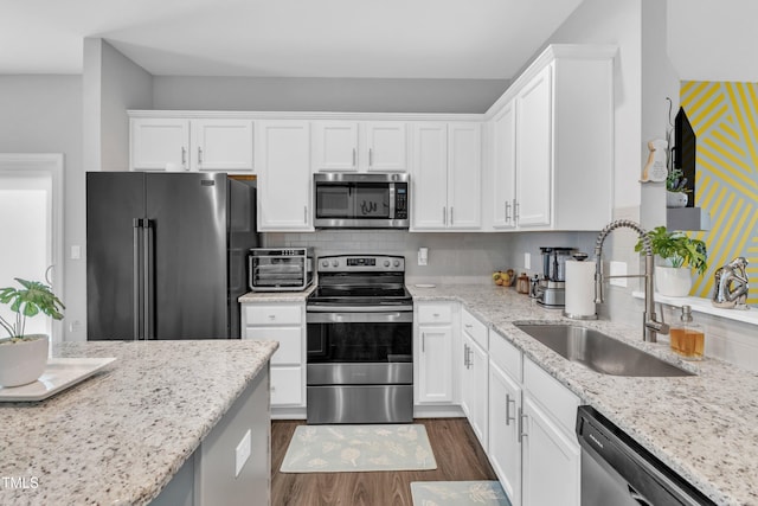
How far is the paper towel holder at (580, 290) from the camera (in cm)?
208.4
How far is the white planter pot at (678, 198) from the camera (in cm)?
201.8
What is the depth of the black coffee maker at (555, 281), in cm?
246.3
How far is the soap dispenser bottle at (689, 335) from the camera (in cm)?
143.6
